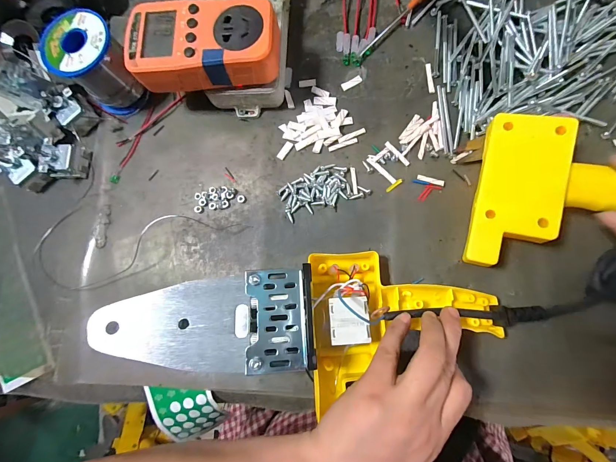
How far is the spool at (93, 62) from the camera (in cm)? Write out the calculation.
Opposite edges: (59, 15), (122, 116)
Real span ≈ 11.7 cm
Apparent span = √((122 - 59)² + (116 - 15)²) = 119 px
Focal length ≈ 290 px
Distance = focal length × real span / apparent span = 290 × 11.7 / 119 = 28.5 cm
